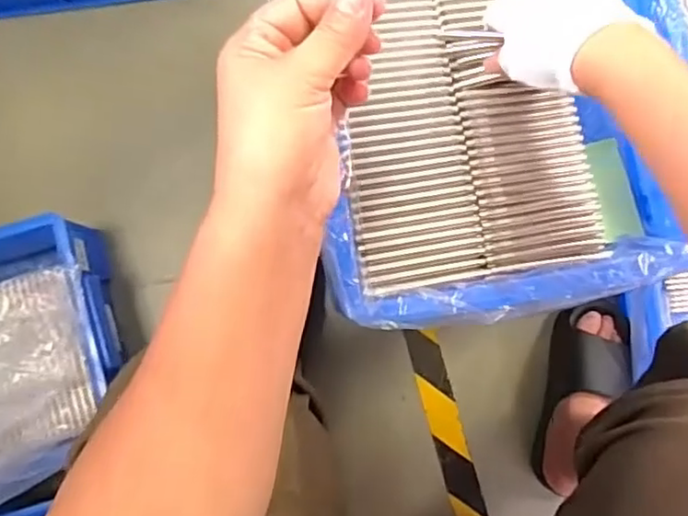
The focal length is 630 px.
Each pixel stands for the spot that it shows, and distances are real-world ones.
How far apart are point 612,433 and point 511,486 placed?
38.3cm

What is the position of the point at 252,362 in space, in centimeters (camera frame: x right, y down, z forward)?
(-3.9, 4.7, 30.3)

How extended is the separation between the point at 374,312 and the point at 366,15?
0.206 meters

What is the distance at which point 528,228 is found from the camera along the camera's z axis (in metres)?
0.460

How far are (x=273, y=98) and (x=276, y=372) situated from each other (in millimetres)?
132

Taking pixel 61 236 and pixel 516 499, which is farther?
pixel 516 499

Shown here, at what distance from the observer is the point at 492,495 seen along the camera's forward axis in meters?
0.824

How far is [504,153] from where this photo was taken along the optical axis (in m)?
0.465

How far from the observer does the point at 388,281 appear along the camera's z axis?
1.477 ft

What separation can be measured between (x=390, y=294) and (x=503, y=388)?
0.477 metres

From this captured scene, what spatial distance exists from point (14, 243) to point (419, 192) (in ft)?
1.736

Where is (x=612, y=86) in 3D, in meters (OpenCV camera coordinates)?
(0.156, -0.100, 0.337)

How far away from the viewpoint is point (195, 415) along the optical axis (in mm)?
301

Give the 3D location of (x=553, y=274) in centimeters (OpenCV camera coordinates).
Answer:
(15.5, 1.1, 44.1)

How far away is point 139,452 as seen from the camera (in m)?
0.313

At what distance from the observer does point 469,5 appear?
1.577 ft

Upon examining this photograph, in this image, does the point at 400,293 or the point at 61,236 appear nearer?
the point at 400,293

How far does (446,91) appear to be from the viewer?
1.542 feet

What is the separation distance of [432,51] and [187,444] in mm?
331

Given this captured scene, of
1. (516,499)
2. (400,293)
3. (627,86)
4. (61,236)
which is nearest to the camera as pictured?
(627,86)

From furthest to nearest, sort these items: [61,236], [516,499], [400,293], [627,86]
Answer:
[516,499], [61,236], [400,293], [627,86]

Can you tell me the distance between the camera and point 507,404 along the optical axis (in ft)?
2.776
